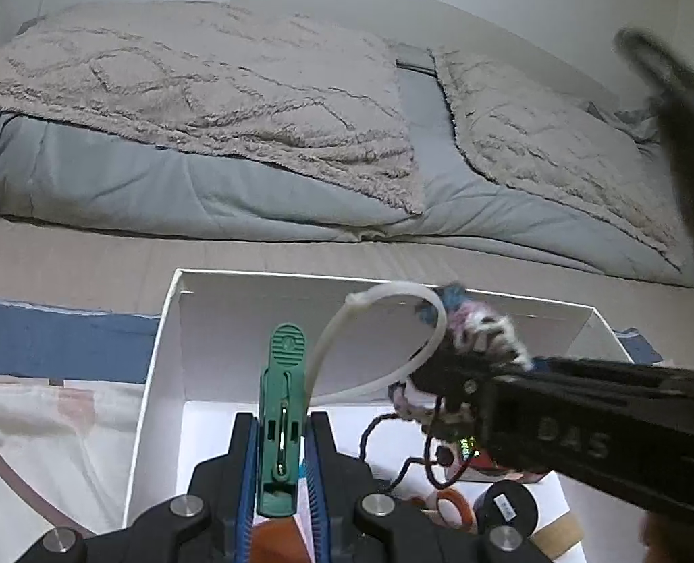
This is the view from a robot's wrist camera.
the surface at (206,509)-the surface at (492,165) closer to camera: the surface at (206,509)
the surface at (396,136) behind the surface at (63,121) (depth): 19 cm
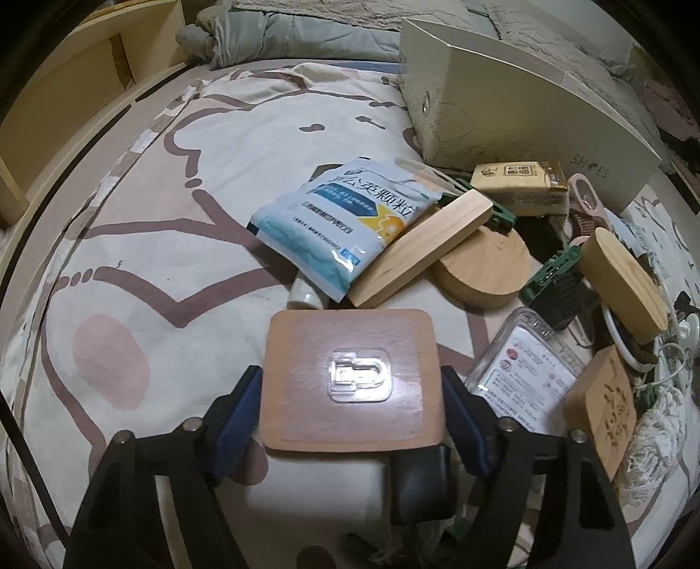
the surface at (183,148)-the surface at (144,360) closer to camera: the surface at (144,360)
the surface at (467,284) behind the surface at (473,510) (depth): 5 cm
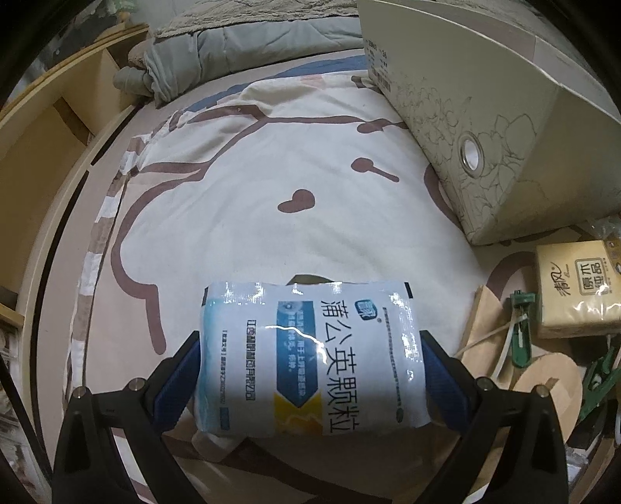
the surface at (300,322)-the surface at (429,296) closer to camera: the surface at (300,322)
